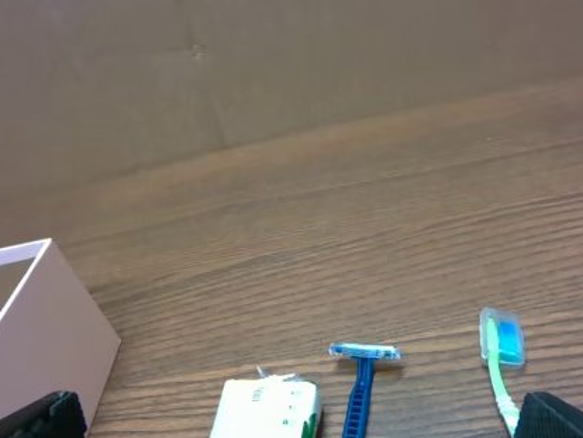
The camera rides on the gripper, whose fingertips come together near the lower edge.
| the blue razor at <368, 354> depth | 28.4cm. |
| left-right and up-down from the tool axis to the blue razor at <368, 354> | Right: 4.6cm, then down: 10.5cm. |
